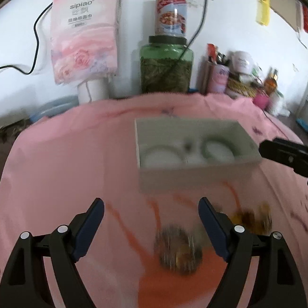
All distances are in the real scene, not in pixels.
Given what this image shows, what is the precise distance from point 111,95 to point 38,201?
0.320m

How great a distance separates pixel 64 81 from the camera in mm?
211

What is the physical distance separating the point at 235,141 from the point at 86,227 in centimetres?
25.9

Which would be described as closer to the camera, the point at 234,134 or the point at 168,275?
the point at 168,275

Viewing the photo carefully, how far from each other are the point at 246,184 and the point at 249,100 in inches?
11.28

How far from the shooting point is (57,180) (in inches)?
6.98

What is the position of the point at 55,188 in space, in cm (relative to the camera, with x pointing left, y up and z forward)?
(13.9, -4.7, 16.8)

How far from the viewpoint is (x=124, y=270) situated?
109 mm

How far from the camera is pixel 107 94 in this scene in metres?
0.297

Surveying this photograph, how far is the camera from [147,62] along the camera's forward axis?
26.3cm

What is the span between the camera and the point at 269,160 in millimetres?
225

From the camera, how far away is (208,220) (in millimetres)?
87

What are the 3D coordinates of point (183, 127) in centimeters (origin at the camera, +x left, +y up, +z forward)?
(-4.8, 4.3, 22.9)

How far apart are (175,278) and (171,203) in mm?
90

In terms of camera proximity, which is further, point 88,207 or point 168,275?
point 88,207

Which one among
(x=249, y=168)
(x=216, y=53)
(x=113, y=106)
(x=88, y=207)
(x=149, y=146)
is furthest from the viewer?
(x=216, y=53)

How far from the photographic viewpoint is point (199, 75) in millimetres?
372
